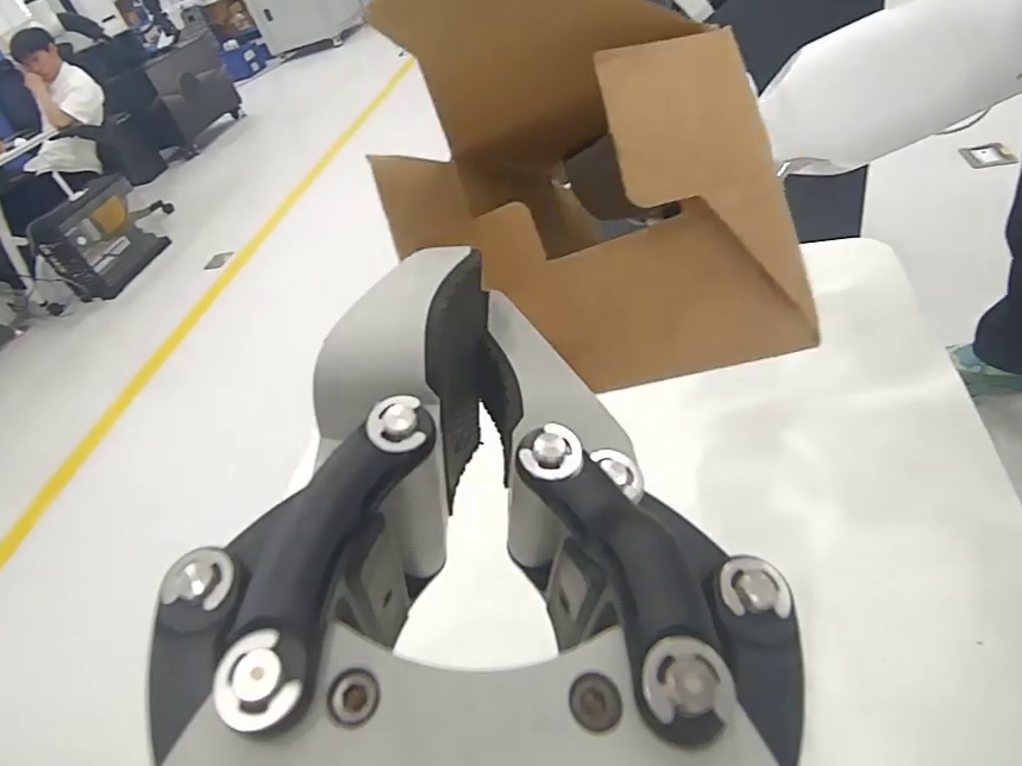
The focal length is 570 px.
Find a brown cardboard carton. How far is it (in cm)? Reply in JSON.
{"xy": [537, 57], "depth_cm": 14.1}
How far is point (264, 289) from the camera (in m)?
2.260
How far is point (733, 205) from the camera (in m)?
0.139
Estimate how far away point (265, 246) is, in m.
2.569
